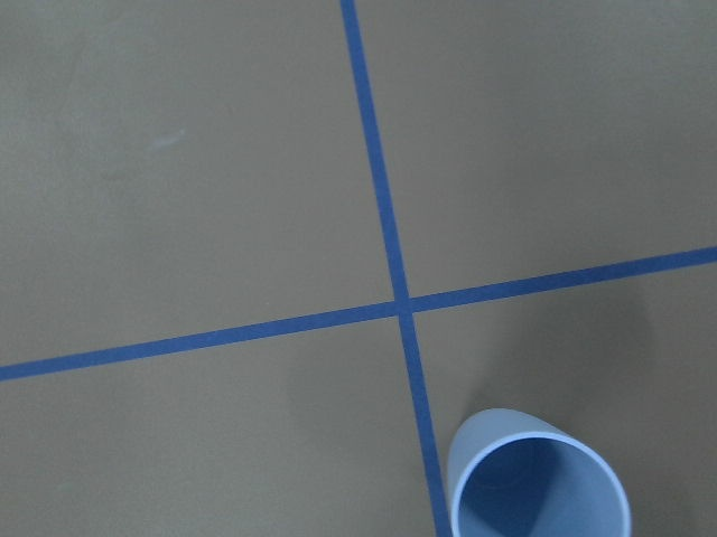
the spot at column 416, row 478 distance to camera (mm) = 343
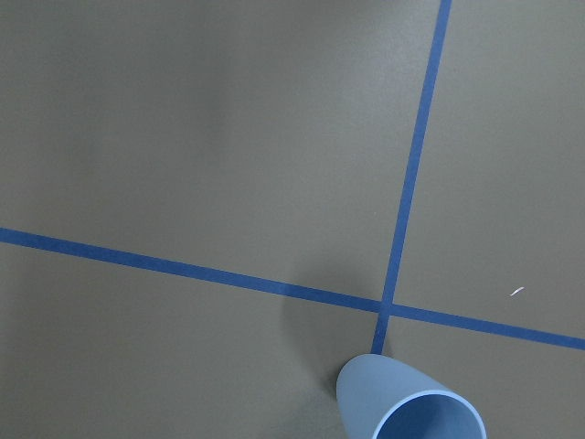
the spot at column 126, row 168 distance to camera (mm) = 318
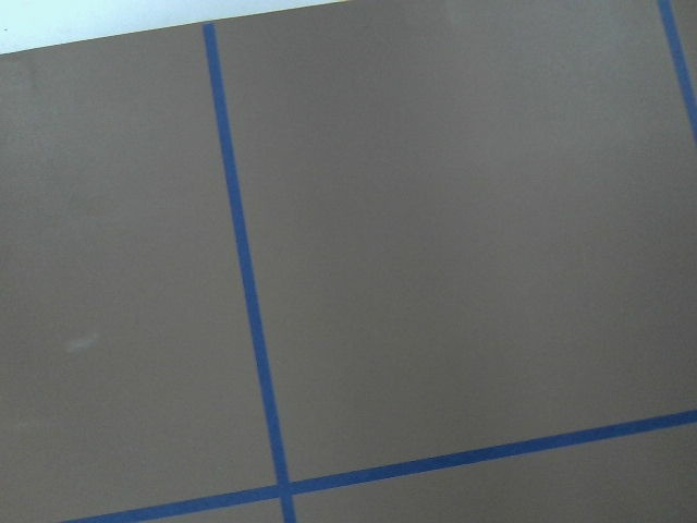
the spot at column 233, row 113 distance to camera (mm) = 433
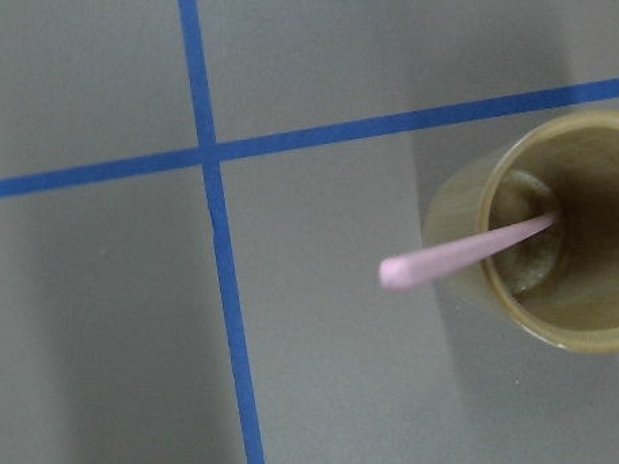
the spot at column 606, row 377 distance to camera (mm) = 343
